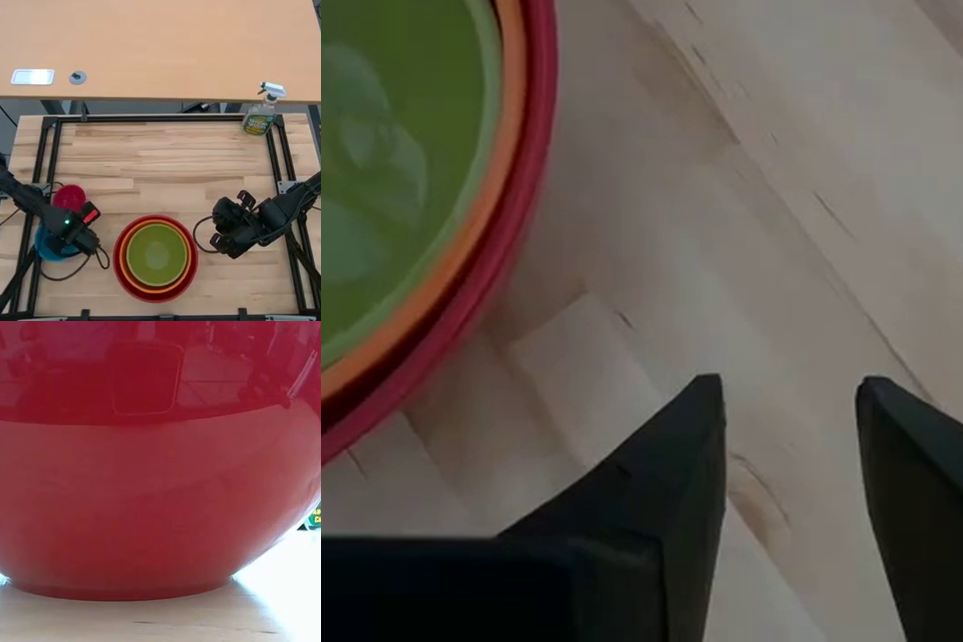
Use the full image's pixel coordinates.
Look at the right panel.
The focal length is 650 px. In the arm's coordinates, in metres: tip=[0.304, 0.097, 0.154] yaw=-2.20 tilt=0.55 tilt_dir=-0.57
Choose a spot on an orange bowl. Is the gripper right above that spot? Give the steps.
Orange bowl: pixel (510, 40)
Spot straight below the gripper: (770, 401)
Error right in the image ≈ -0.082 m
Error up in the image ≈ 0.110 m
Image right, in the arm's axes = (cos(yaw), sin(yaw)) = (cos(-2.20), sin(-2.20)) = (-0.589, -0.808)
Image up, in the arm's axes = (-sin(yaw), cos(yaw)) = (0.808, -0.589)
Move = error right × image right + error up × image up = -0.082 × (-0.589, -0.808) + 0.110 × (0.808, -0.589) = (0.137, 0.001) m
New position = tip + move = (0.304, 0.097) + (0.137, 0.001) = (0.441, 0.098) m
Distance to move = √(0.137² + 0.001²) = 0.137 m
Lined up (within 0.02 m)? 0.137 ≥ 0.02, so no
